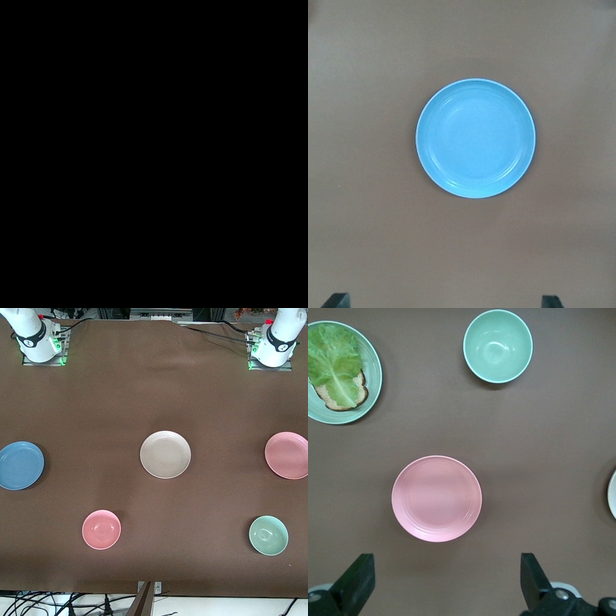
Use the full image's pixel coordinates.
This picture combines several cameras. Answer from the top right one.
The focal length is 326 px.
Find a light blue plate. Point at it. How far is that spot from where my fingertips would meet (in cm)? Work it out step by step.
Where the fingertips would meet: pixel (449, 303), depth ~ 16.4 cm
Light blue plate: pixel (476, 137), depth ~ 56.0 cm
Forward = object depth - fingertip depth = 56.0 - 16.4 = 39.6 cm
Right of the fingertips ~ 2.1 cm
Down from the fingertips ~ -14.1 cm
Total distance = sqrt(forward**2 + right**2 + down**2) = sqrt(39.6**2 + 2.1**2 + (-14.1)**2) = 42.1 cm
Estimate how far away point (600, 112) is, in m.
0.547
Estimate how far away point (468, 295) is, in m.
0.633
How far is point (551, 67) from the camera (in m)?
0.533
